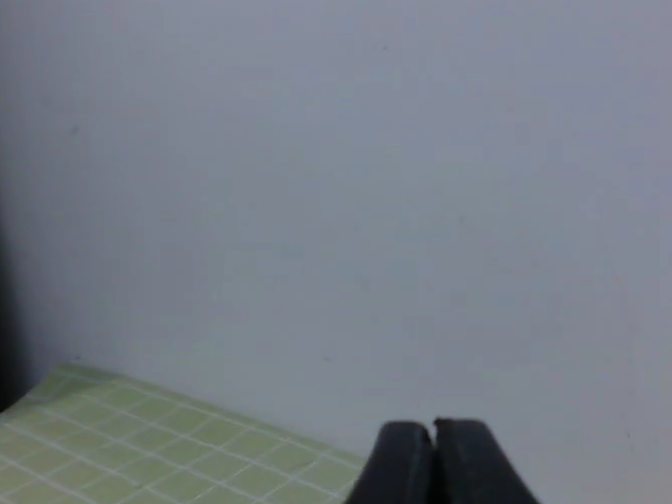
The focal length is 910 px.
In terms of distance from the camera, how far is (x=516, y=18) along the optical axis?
586 mm

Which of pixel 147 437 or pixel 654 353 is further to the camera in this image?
pixel 147 437

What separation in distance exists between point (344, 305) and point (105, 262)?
0.906ft

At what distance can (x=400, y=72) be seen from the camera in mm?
646

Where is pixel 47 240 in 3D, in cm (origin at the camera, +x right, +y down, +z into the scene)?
(-28.5, -1.2, 92.6)

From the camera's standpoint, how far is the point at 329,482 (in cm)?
74.7

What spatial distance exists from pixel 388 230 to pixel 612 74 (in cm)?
20.7

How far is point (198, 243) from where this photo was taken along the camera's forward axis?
810 millimetres

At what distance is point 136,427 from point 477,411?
0.32m

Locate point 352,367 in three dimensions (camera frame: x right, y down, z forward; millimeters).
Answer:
(13, 94, 748)

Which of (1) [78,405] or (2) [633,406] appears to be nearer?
(2) [633,406]

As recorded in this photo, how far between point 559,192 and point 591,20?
11.2 centimetres

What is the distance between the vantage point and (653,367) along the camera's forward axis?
1.947 ft

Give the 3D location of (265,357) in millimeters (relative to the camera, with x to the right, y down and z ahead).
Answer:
(-61, 92, 803)

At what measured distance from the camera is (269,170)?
74.0cm

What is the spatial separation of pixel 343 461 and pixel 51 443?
25.1 centimetres

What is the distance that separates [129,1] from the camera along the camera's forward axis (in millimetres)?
767

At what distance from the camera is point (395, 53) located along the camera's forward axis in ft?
2.11

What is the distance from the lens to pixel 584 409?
0.63 meters

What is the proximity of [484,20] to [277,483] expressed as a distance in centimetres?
39.6

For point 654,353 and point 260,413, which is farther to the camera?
point 260,413
